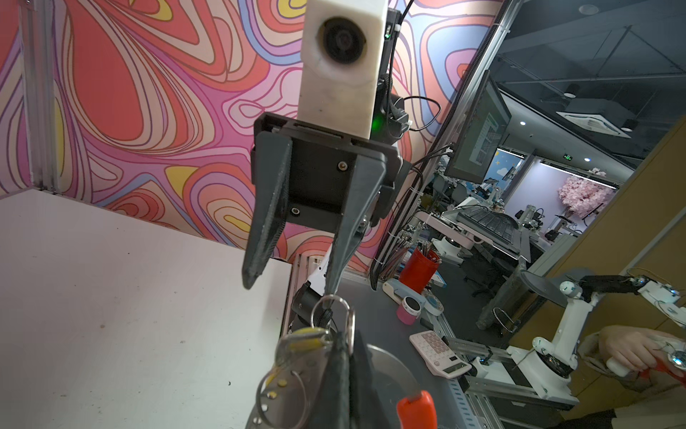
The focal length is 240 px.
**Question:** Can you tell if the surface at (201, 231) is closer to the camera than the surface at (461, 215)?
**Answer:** no

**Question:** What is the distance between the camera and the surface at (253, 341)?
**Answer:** 53.1 cm

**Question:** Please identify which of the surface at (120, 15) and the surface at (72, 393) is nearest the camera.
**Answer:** the surface at (72, 393)

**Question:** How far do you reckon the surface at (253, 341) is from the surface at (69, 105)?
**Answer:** 74.5 cm

